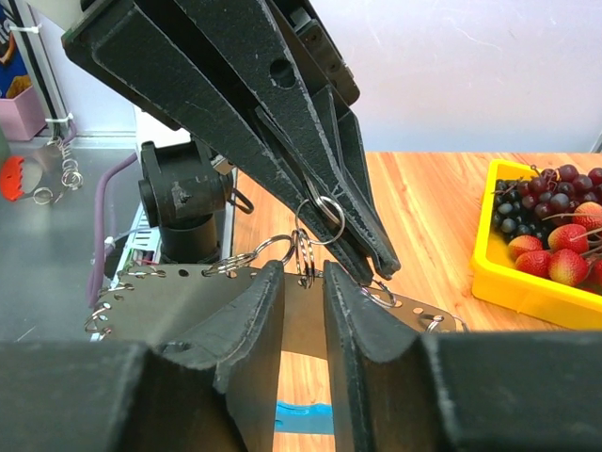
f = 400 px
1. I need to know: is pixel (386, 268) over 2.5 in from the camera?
yep
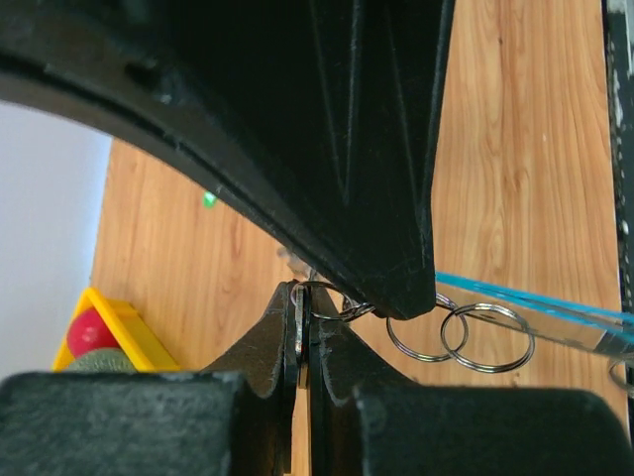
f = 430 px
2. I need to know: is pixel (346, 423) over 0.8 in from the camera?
yep
